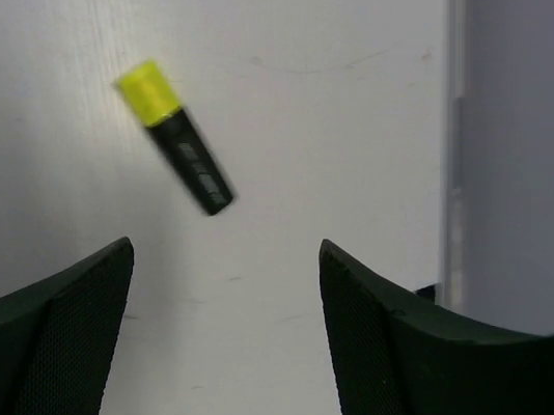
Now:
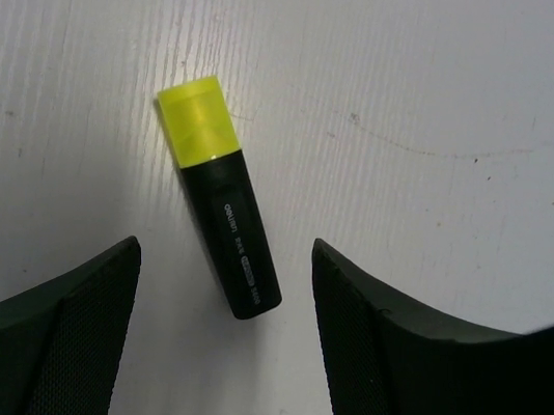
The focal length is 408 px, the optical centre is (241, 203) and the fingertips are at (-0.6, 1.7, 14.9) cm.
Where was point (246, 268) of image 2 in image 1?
[204, 181]
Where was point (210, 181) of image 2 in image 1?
[167, 130]
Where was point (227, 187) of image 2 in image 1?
[180, 132]
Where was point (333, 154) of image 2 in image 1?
[246, 89]
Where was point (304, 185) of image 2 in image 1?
[231, 116]
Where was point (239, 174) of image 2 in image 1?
[186, 121]
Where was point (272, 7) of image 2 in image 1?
out of view
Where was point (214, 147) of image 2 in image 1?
[163, 108]
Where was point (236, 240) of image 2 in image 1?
[193, 165]
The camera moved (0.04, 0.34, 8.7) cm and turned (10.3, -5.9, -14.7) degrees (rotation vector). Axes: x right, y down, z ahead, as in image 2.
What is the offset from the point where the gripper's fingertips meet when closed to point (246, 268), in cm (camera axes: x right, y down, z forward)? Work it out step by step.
Same point in image 1: (204, 181)
Lens distortion: small
Corrected for the turn = (204, 181) rotated by (-10.3, 5.9, 14.7) degrees = (243, 251)
Parallax in y = 251 - 268 = -17 px
Pixels from centre = 251 - 203 = 48 px
Depth = (focal length · move down - pixels from centre · move ahead) / parallax = (408 · 0.34 - 48 · 8.7) / (-17) = (138.72 - 417.6) / (-17) = -278.88 / (-17) = 16.4 cm
Right of the camera = (x - centre x) · depth / focal length = (246 - 241) · 16.4 / 408 = 0.2 cm
Down from the camera = (y - centre y) · depth / focal length = (268 - 203) · 16.4 / 408 = 2.6 cm
From the fingertips = (right, down, depth) - fingertips = (0.2, 2.6, 16.4) - (-0.6, 1.7, 14.9) = (0.8, 0.9, 1.5) cm
Between the fingers? maybe
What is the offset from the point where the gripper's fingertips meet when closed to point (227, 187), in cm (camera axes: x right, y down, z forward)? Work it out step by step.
Same point in image 1: (180, 132)
Lens distortion: small, but the point shifts too little to triangulate reliably
Estimated depth ≈ 16.5 cm
Right of the camera = (x - centre x) · depth / focal length = (227 - 241) · 16.5 / 408 = -0.6 cm
Down from the camera = (y - centre y) · depth / focal length = (187 - 203) · 16.5 / 408 = -0.6 cm
From the fingertips = (right, down, depth) - fingertips = (-0.6, -0.6, 16.5) - (-0.6, 1.7, 14.9) = (0.0, -2.3, 1.6) cm
Between the fingers? no
